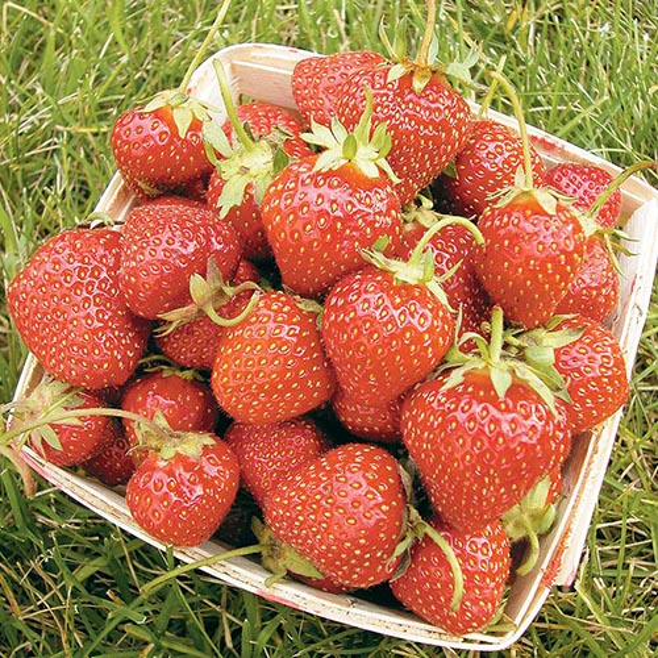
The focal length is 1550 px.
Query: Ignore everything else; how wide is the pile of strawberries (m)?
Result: Approx. 0.138 meters
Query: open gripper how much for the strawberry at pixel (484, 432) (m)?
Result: Approx. 0.034 meters
